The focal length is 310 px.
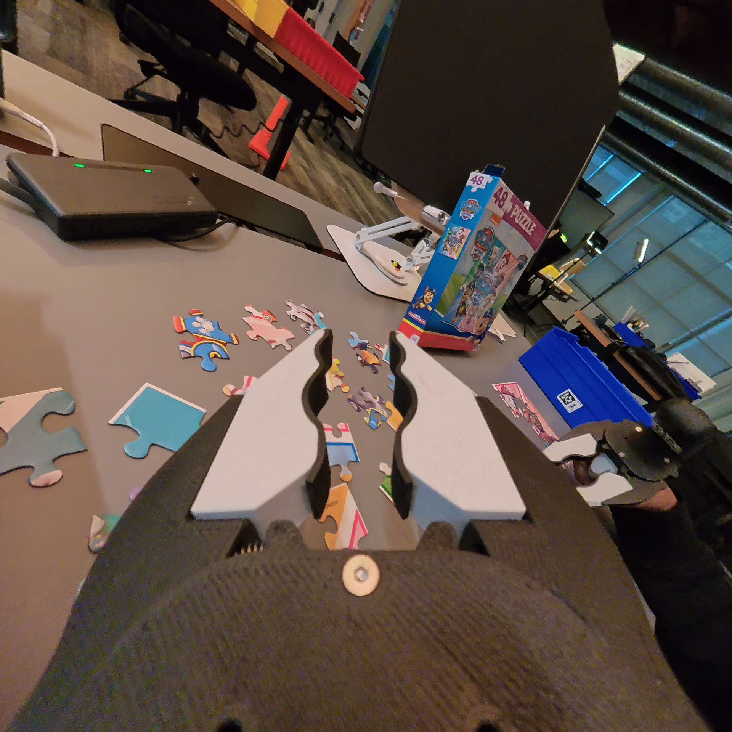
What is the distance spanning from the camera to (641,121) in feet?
14.346

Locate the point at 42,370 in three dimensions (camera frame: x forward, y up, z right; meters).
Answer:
(0.163, -0.002, -0.171)

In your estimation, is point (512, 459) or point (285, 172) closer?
point (512, 459)

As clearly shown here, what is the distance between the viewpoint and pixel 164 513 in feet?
0.206

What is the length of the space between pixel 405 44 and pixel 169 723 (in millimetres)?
407

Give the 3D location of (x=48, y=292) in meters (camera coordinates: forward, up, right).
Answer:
(0.188, 0.045, -0.195)

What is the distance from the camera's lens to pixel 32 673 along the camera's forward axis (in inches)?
4.23

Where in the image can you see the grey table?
(119, 277)

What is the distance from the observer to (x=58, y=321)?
182 millimetres

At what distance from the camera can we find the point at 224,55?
89.87 inches

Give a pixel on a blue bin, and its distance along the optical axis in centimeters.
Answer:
(574, 380), 62.9 centimeters

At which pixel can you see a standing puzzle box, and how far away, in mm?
[471, 269], 395 mm

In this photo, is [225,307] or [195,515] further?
[225,307]

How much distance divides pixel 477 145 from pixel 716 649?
25.49 inches

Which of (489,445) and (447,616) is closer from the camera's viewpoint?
(447,616)

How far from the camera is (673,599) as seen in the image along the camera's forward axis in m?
0.381

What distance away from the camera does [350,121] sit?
16.276 ft

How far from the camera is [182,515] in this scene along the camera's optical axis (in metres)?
0.062

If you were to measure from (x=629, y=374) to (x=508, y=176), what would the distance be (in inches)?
65.36

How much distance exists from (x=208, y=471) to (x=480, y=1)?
45.3cm
